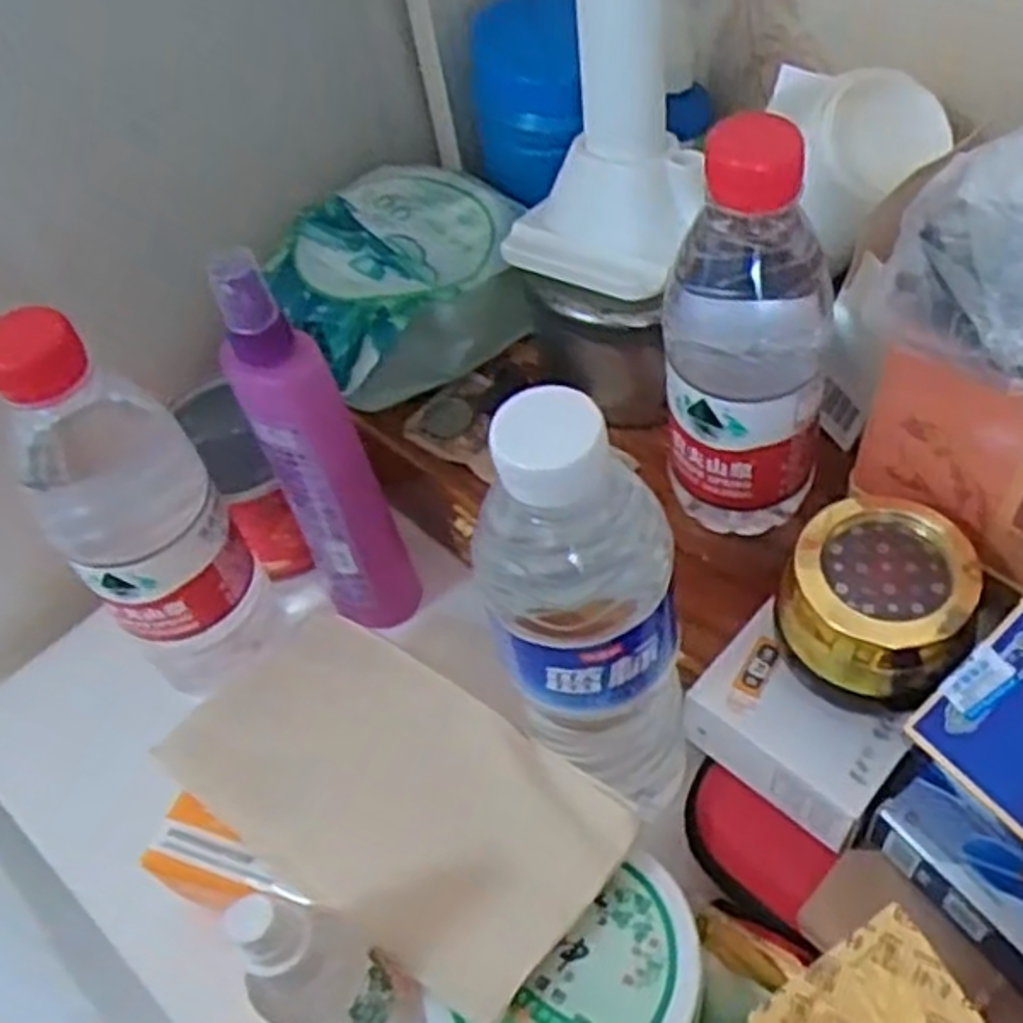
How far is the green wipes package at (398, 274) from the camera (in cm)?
51.6
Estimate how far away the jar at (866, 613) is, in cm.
36.5
